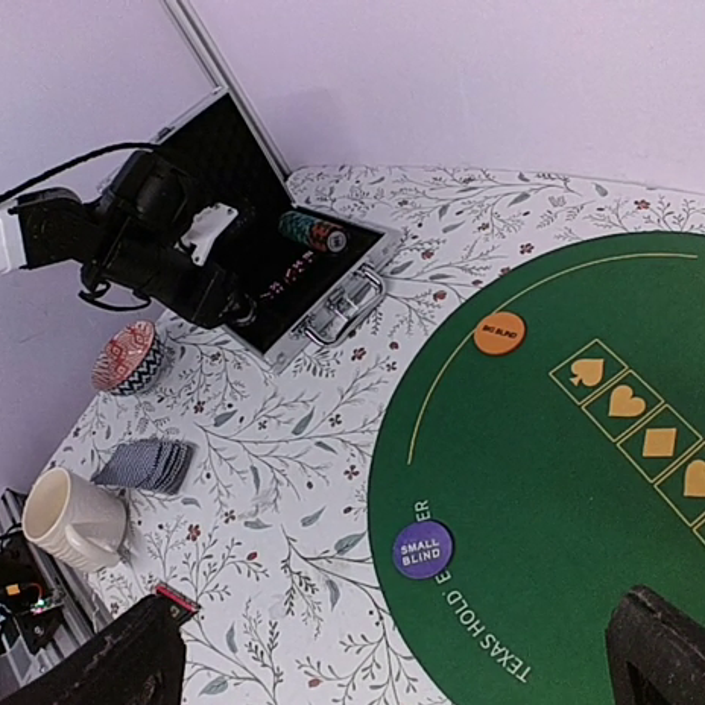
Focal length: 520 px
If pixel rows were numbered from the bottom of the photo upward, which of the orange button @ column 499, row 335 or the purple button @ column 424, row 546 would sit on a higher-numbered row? The orange button.
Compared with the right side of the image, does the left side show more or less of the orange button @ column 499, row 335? Less.
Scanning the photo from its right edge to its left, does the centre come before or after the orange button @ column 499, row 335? After.
